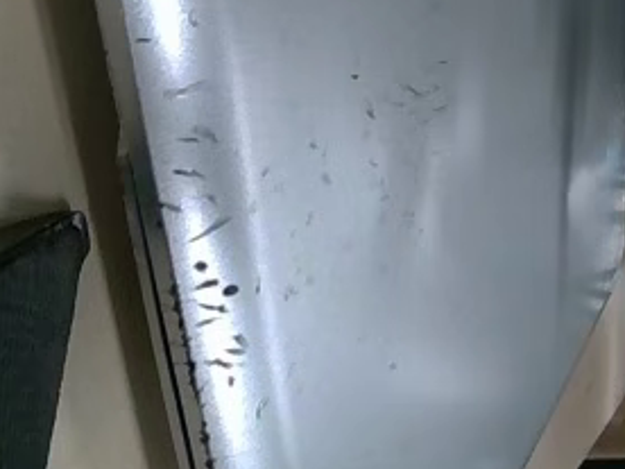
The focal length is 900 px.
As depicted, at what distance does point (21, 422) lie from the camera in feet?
0.261

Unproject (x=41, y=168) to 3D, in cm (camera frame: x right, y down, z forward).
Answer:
(-2.8, -0.7, 9.3)

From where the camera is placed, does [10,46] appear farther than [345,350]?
No

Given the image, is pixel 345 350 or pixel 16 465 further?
pixel 345 350

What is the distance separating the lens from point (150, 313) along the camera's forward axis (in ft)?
0.337

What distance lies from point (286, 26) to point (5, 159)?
35mm

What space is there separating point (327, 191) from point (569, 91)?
146mm

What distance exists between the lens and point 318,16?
10.9cm

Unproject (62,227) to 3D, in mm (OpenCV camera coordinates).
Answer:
(-26, -1, 91)

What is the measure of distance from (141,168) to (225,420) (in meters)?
0.035

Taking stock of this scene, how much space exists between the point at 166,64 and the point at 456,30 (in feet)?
0.239

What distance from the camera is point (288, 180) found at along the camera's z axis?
0.110 m

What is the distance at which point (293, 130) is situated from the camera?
0.108 m

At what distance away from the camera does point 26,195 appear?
0.304ft

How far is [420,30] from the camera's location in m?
0.138

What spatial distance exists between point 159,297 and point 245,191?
0.016 meters

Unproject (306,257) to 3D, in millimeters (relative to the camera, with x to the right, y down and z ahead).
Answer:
(-1, 3, 115)

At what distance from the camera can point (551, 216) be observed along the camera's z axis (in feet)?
0.794

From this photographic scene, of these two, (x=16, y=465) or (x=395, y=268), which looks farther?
(x=395, y=268)

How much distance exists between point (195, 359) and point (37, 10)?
0.143 feet

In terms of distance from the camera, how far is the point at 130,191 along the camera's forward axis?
98mm
